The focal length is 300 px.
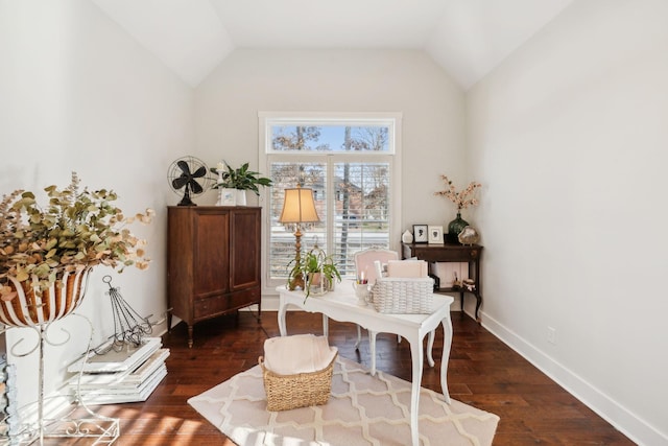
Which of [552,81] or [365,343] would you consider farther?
[365,343]

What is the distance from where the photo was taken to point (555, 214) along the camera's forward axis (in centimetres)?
235

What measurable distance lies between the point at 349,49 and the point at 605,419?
162 inches

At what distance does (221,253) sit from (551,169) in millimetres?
3001

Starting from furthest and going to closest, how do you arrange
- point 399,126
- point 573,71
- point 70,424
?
point 399,126, point 573,71, point 70,424

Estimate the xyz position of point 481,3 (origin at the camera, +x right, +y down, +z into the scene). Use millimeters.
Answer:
(1305, -1937, 2686)

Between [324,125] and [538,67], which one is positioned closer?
[538,67]

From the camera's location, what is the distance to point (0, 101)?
159 cm

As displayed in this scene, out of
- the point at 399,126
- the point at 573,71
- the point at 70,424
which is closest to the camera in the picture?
the point at 70,424

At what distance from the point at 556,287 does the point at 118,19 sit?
4069 millimetres

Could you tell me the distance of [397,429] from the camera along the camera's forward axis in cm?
177

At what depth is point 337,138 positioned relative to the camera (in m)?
3.92

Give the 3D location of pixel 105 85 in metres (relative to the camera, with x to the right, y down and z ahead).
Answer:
(-1.74, -1.05, 2.32)

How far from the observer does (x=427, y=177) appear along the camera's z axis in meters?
3.82

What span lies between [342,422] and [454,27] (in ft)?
12.0

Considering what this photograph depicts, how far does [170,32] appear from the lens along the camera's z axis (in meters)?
2.87

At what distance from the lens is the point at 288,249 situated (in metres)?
3.83

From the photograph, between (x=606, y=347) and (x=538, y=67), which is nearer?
(x=606, y=347)

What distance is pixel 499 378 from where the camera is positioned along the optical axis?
2.32 m

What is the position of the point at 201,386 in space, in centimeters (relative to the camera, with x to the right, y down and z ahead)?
(-96, 119, 221)

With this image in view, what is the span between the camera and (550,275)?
7.93 ft

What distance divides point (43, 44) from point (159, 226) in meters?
1.64

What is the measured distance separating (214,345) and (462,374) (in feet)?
7.22
